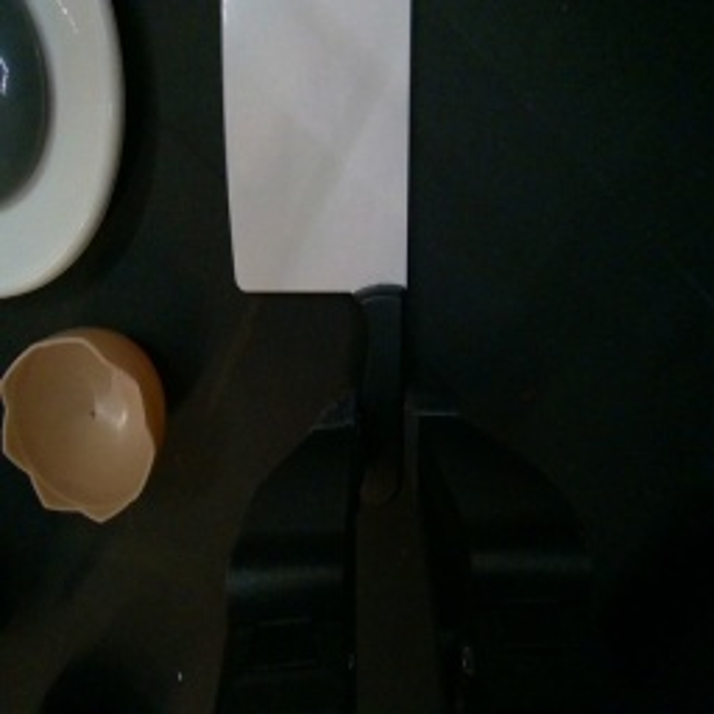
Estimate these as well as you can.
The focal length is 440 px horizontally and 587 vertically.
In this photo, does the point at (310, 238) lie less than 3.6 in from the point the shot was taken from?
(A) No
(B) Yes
(A) No

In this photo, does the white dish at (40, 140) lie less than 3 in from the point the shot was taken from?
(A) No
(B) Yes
(A) No

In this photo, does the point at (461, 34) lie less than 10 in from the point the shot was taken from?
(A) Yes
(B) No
(A) Yes

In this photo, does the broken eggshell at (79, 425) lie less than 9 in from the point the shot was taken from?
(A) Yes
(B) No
(A) Yes

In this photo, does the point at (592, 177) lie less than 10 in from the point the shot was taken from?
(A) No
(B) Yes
(B) Yes

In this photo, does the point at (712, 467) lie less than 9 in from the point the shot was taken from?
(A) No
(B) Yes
(B) Yes

